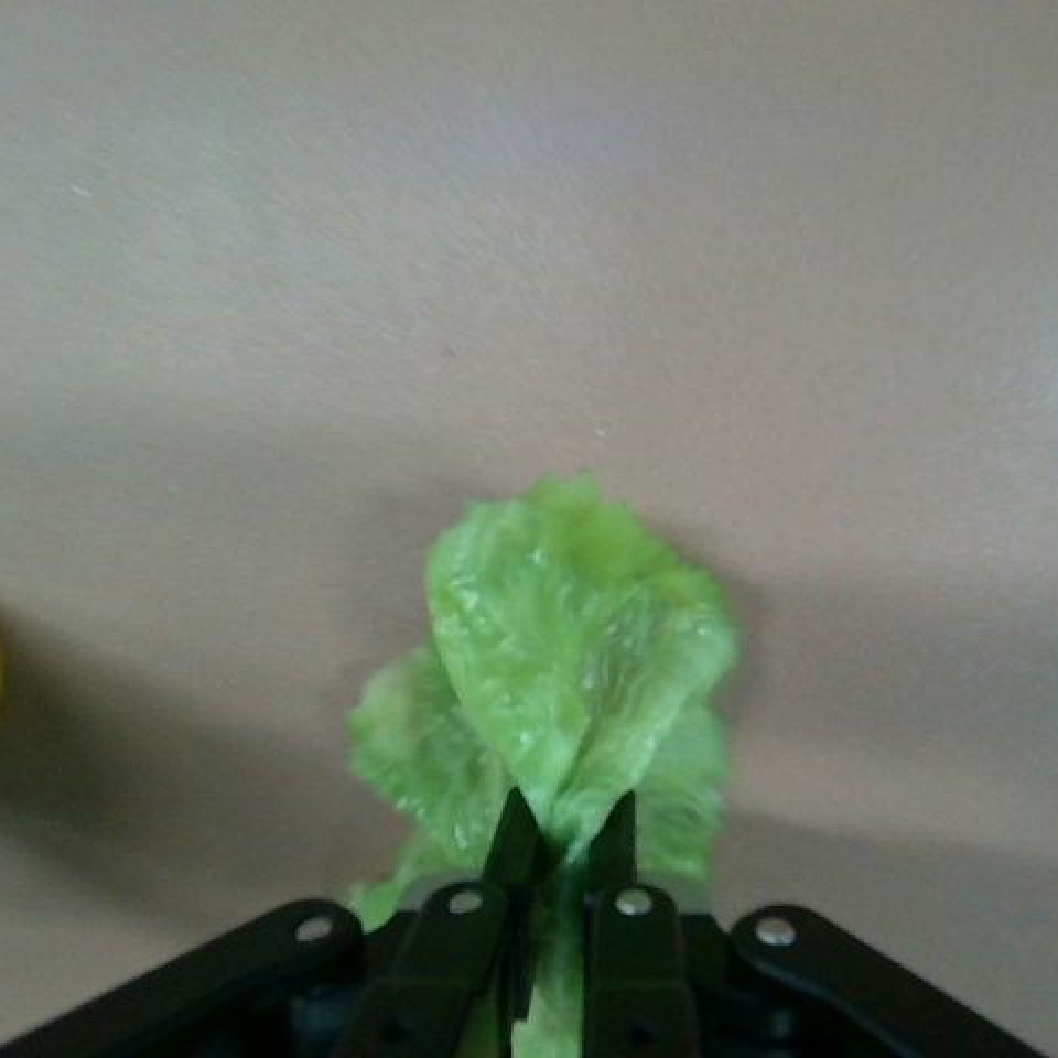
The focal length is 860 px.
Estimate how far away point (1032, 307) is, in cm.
16.0
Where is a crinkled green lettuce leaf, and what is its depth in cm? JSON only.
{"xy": [574, 660], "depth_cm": 15.0}
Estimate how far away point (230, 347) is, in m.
0.171
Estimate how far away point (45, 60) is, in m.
0.168
